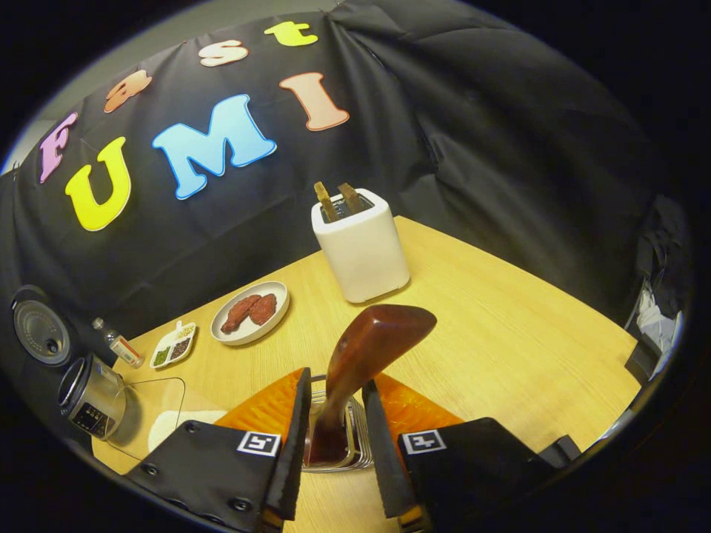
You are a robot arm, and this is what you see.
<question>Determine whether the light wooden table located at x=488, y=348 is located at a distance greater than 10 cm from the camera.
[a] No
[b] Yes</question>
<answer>b</answer>
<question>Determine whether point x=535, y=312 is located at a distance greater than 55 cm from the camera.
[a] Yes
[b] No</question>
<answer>b</answer>
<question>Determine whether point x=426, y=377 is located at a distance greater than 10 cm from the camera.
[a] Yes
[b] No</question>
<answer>a</answer>
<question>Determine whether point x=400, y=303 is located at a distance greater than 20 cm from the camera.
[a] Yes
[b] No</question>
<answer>a</answer>
